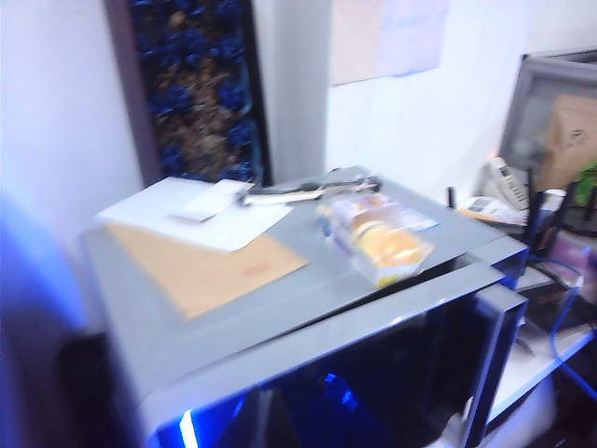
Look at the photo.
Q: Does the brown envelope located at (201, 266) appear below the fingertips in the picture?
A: no
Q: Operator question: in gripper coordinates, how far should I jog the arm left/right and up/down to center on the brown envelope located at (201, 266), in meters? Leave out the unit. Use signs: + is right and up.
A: -0.107, -0.180
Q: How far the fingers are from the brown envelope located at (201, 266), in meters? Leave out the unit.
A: 0.374
